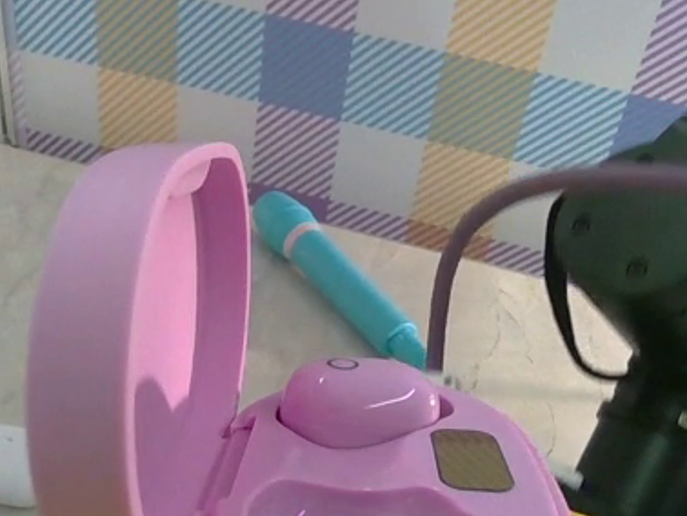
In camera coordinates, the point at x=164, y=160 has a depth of 0.07 meters.
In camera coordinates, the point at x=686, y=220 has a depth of 0.21 meters.
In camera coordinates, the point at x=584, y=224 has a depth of 0.23 meters.
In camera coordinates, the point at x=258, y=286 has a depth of 0.58 meters.
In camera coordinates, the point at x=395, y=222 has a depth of 0.76 meters.
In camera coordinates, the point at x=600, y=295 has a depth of 0.21 meters.
